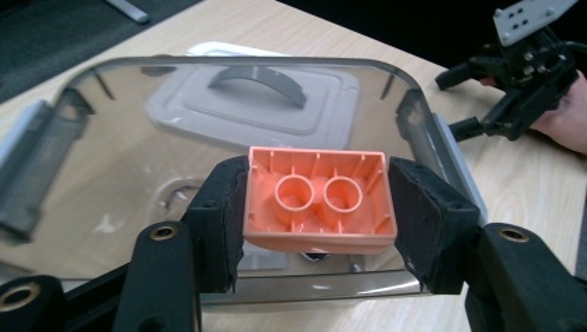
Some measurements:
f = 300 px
farther from lens, point (x=409, y=126) or point (x=173, y=28): Point (x=173, y=28).
farther from lens, point (x=258, y=105) or point (x=265, y=262): Point (x=258, y=105).
farther from lens, point (x=314, y=143) or point (x=36, y=233): Point (x=314, y=143).
depth of point (x=353, y=40): 47.0cm.
point (x=409, y=126)–point (x=353, y=40) distance: 30.9cm.
d(point (x=36, y=233), point (x=258, y=105)): 24.8cm.
